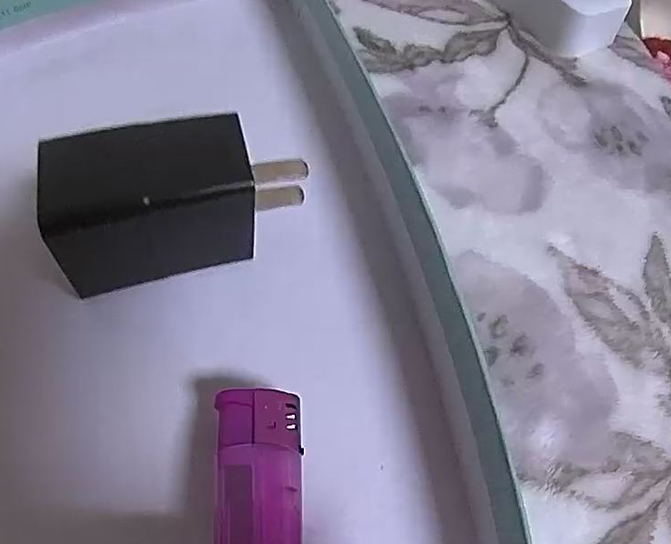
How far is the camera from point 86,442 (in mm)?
133

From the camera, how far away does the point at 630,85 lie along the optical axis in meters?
0.22

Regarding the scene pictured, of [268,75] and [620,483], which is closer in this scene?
[620,483]

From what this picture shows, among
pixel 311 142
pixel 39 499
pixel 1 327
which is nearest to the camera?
pixel 39 499

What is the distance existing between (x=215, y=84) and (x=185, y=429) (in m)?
0.12

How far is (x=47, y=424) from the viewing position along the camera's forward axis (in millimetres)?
134

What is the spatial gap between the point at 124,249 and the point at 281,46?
4.44 inches

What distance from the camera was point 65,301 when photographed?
0.492ft

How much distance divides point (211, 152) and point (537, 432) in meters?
0.11

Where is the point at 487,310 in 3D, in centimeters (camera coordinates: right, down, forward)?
(4.5, 1.0, 16.3)

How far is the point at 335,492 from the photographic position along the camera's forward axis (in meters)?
0.13

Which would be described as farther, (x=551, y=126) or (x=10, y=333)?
(x=551, y=126)

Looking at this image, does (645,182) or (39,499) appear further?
(645,182)

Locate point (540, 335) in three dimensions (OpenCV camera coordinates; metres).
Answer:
(0.062, 0.016, 0.161)

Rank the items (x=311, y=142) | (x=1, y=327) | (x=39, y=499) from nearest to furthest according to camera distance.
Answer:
(x=39, y=499) < (x=1, y=327) < (x=311, y=142)

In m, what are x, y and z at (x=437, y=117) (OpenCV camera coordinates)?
(0.037, -0.057, 0.195)

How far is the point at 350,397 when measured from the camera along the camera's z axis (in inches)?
5.71

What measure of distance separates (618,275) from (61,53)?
222mm

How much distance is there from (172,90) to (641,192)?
176 millimetres

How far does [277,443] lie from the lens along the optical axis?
119mm

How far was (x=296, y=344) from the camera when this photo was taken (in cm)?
15.0

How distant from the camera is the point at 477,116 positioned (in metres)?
0.20
